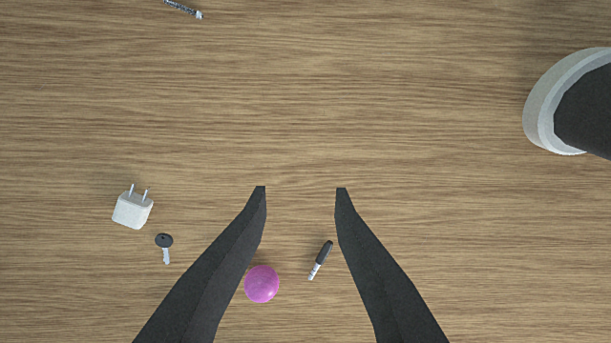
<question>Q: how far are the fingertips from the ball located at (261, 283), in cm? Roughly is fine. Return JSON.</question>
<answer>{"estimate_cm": 17}</answer>
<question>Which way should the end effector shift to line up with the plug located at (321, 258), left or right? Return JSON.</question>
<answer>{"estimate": "right"}</answer>
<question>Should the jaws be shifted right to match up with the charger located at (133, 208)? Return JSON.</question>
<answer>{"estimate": false}</answer>
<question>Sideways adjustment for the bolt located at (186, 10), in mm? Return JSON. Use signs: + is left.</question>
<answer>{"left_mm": 85}</answer>
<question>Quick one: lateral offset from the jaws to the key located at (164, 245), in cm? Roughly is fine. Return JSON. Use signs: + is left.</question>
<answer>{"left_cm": 15}</answer>
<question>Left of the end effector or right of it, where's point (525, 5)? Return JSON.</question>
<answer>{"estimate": "right"}</answer>
